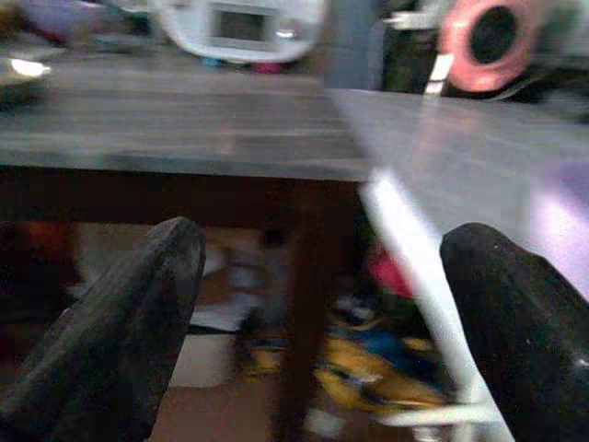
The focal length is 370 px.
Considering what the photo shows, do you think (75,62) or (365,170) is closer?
(365,170)

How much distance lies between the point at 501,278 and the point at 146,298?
2.68 inches

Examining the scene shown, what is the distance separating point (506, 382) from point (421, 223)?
20.1cm

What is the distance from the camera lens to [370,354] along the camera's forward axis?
2.780ft

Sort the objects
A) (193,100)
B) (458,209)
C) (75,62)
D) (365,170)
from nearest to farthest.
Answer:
1. (458,209)
2. (365,170)
3. (193,100)
4. (75,62)

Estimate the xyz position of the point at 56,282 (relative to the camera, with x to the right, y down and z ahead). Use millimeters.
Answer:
(-580, 161, 907)

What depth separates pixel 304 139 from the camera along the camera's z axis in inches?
15.45

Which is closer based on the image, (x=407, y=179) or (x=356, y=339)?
(x=407, y=179)

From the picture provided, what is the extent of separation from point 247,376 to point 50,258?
0.56 m

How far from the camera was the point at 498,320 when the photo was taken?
0.07 m

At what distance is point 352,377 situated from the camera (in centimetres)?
83.4

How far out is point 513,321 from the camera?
0.07m

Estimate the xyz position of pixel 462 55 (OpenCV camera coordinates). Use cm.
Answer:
(27.2, -25.9, 59.4)

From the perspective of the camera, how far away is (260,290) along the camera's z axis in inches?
34.26

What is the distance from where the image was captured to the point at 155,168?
1.047 ft

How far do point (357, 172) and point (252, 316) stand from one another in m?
0.61

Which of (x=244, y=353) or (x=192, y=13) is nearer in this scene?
(x=192, y=13)

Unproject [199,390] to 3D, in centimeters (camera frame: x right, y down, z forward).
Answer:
(-22.6, 41.8, 88.9)

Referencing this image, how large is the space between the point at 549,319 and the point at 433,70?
2.353 ft

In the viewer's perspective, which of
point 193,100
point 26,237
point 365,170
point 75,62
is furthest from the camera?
point 26,237

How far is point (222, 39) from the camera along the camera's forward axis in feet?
2.14

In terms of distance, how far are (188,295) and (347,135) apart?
357 mm

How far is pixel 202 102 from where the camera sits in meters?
0.47
